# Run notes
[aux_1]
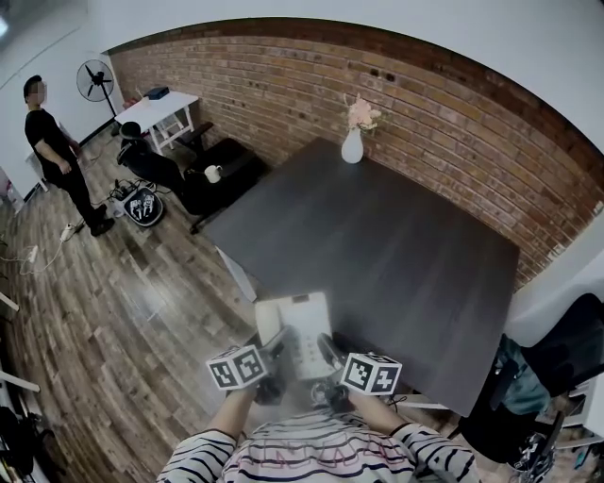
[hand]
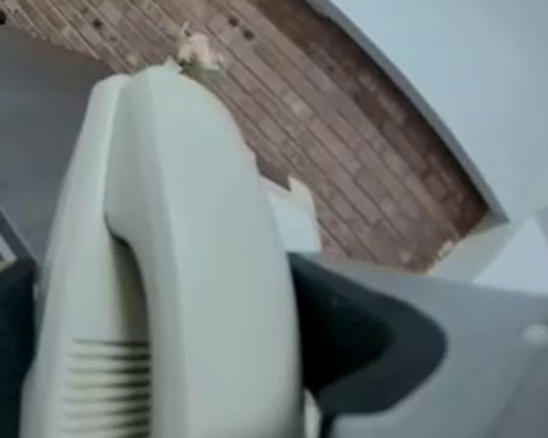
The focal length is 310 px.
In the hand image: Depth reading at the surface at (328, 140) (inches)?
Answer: The surface at (328, 140) appears at a camera distance of 41.2 in.
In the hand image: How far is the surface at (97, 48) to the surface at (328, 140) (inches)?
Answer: The distance from the surface at (97, 48) to the surface at (328, 140) is 35.1 in.
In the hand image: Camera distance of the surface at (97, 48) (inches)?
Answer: The surface at (97, 48) is at a depth of 33.8 in.
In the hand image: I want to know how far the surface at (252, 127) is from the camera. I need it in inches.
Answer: As far as I can tell, the surface at (252, 127) is 39.7 in from the camera.
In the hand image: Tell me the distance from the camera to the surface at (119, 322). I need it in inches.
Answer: From the lens, the surface at (119, 322) is about 2.8 in away.
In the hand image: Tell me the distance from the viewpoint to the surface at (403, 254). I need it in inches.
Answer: The surface at (403, 254) has a depth from the camera of 47.1 in.
